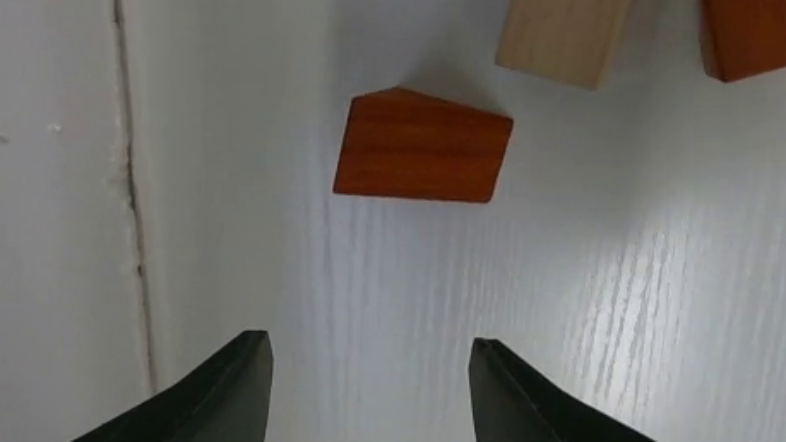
Cropping in from just one edge, from which edge, top or bottom, would the larger tan block at (x=567, y=7) survive longer than the reddish-brown wood block at (x=420, y=146)? Answer: bottom
If the gripper drifted off the reddish-brown wood block at (x=420, y=146) and ended up over the larger tan block at (x=567, y=7), which way did it drift, left or right? Answer: right
From the camera, which is not to the left of the other, the reddish-brown wood block at (x=420, y=146) or the larger tan block at (x=567, y=7)? Answer: the larger tan block
